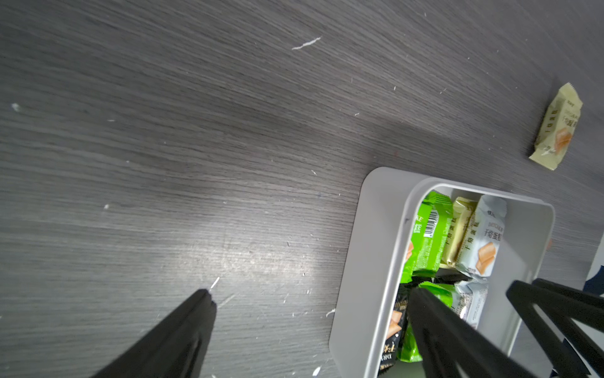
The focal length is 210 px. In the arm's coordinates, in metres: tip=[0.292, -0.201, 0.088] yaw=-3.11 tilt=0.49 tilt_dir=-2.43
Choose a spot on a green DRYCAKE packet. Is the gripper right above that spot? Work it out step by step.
Green DRYCAKE packet: pixel (426, 209)
Where the gripper would land: (267, 238)
Gap right in the image ≈ 0.126 m
Gap up in the image ≈ 0.016 m
Image right, in the arm's axes = (cos(yaw), sin(yaw)) = (cos(-3.11), sin(-3.11)) = (-1.000, -0.032)
Image up, in the arm's axes = (-sin(yaw), cos(yaw)) = (0.032, -1.000)
Move = gap right × image right + gap up × image up = 0.126 × (-1.000, -0.032) + 0.016 × (0.032, -1.000) = (-0.125, -0.020) m
Target = tip + move = (0.292, -0.201) + (-0.125, -0.020) = (0.167, -0.221) m
Length of the move = √((-0.125)² + (-0.020)²) = 0.127 m
Lined up (within 0.02 m)? 0.127 ≥ 0.02, so no
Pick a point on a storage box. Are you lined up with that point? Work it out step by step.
Storage box: pixel (395, 191)
Where the gripper would land: (267, 238)
Gap right in the image ≈ 0.085 m
Gap up in the image ≈ 0.035 m
Image right, in the arm's axes = (cos(yaw), sin(yaw)) = (cos(-3.11), sin(-3.11)) = (-1.000, -0.032)
Image up, in the arm's axes = (-sin(yaw), cos(yaw)) = (0.032, -1.000)
Move = gap right × image right + gap up × image up = 0.085 × (-1.000, -0.032) + 0.035 × (0.032, -1.000) = (-0.084, -0.038) m
Target = tip + move = (0.292, -0.201) + (-0.084, -0.038) = (0.208, -0.239) m
Length of the move = √((-0.084)² + (-0.038)²) = 0.092 m
Lined up (within 0.02 m)? 0.092 ≥ 0.02, so no
